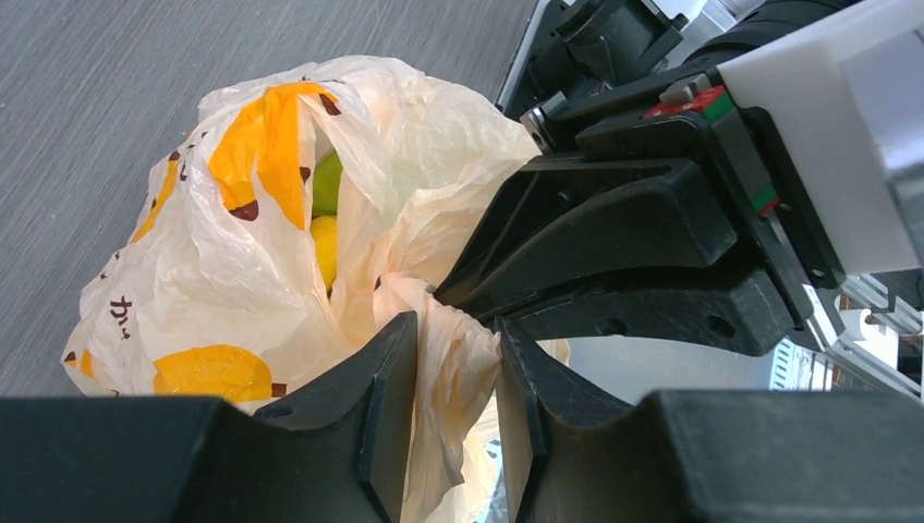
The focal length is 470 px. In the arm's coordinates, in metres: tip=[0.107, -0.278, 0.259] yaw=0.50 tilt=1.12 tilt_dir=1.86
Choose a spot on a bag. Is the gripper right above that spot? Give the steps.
Bag: pixel (206, 304)
Spot straight below the gripper: (451, 320)
Error right in the picture ~ -0.072 m
Error up in the picture ~ 0.004 m
Picture right, in the arm's axes = (cos(yaw), sin(yaw)) = (cos(0.50), sin(0.50)) = (0.878, 0.479)
Picture up, in the arm's axes = (-sin(yaw), cos(yaw)) = (-0.479, 0.878)
Move = error right * picture right + error up * picture up = -0.072 * (0.878, 0.479) + 0.004 * (-0.479, 0.878) = (-0.065, -0.031) m
Target = tip + move = (0.107, -0.278) + (-0.065, -0.031) = (0.042, -0.309) m
Distance to move = sqrt((-0.065)**2 + (-0.031)**2) = 0.072 m
Lined up (within 0.02 m)? 0.072 >= 0.02, so no
